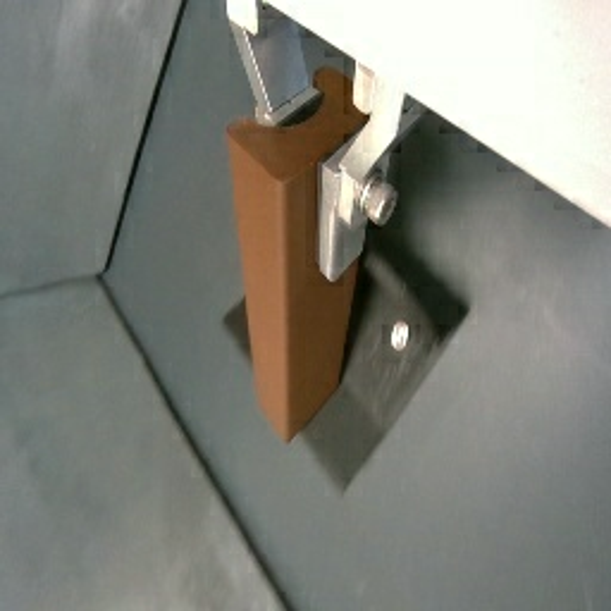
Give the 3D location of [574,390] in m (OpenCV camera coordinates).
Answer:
(0.139, 0.032, 0.186)

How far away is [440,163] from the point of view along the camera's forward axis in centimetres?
21.1

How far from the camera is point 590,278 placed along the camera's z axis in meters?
0.178

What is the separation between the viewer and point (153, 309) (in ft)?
1.202

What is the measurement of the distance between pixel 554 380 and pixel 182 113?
0.307 m

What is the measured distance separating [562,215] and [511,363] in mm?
62

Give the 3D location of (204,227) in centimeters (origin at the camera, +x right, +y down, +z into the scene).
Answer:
(-8.1, -5.0, 31.8)

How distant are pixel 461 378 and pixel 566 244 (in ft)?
0.242

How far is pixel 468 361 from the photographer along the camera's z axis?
0.695 feet

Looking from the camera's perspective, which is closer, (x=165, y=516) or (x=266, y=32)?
(x=266, y=32)

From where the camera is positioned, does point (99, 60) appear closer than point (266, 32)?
No

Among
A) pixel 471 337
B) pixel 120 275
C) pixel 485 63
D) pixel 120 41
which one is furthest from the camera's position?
pixel 120 275

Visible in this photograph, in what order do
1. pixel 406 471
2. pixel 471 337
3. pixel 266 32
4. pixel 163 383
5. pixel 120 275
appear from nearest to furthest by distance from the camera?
pixel 266 32, pixel 471 337, pixel 406 471, pixel 163 383, pixel 120 275

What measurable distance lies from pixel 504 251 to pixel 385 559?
169mm

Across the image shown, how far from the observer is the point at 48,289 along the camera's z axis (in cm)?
40.5

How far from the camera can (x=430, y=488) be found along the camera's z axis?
23.0 centimetres

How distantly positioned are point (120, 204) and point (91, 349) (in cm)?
11.6

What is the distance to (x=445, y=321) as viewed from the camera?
180mm

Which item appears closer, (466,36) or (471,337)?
(466,36)

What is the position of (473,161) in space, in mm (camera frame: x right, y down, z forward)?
(95, -59, 201)

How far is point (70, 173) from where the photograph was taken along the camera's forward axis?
353 millimetres

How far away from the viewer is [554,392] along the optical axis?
0.625 ft

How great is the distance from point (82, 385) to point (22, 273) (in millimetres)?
120
